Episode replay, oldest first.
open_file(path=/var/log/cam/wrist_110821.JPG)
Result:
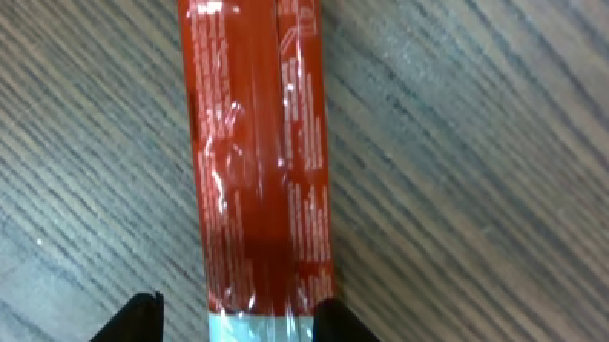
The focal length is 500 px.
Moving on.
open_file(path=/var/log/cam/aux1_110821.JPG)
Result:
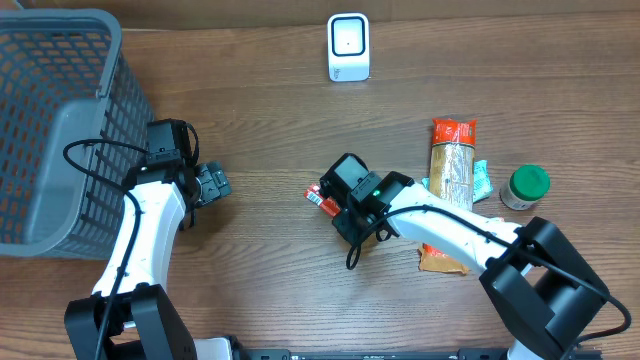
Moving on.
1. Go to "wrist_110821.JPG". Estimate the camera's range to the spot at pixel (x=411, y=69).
11 cm from the camera.
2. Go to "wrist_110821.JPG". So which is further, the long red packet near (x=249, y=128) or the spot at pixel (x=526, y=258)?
Farther: the spot at pixel (x=526, y=258)
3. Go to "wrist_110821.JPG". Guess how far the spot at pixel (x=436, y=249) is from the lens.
Looks like 12 cm.
